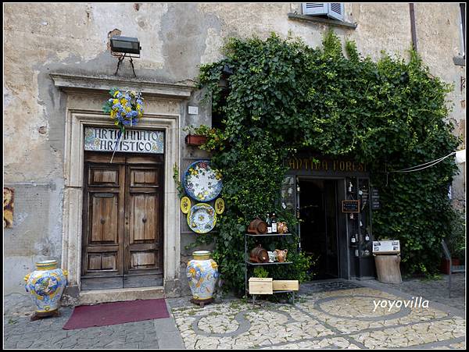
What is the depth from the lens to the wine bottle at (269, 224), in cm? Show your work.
Edge pixels: (267, 213), (269, 233)
Physical size across the view ≈ 31.4 cm
Size in the image = √((269 - 267)² + (233 - 213)²) = 20 px
Focal length ≈ 350 px
Depth = focal length × physical size / size in the image = 350 × 31.4 / 20 = 549.5 cm
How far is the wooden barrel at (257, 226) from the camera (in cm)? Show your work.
Edge pixels: (247, 227), (267, 227)
Physical size across the view ≈ 29.7 cm
Size in the image = 267 - 247 = 20 px
Depth = focal length × physical size / size in the image = 350 × 29.7 / 20 = 519.8 cm
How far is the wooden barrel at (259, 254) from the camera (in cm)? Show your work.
Edge pixels: (249, 256), (268, 256)
Physical size across the view ≈ 29.2 cm
Size in the image = 268 - 249 = 19 px
Depth = focal length × physical size / size in the image = 350 × 29.2 / 19 = 537.9 cm
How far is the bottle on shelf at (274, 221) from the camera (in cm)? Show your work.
Edge pixels: (273, 212), (274, 233)
Physical size across the view ≈ 32.0 cm
Size in the image = √((274 - 273)² + (233 - 212)²) = 21 px
Depth = focal length × physical size / size in the image = 350 × 32.0 / 21 = 533.3 cm
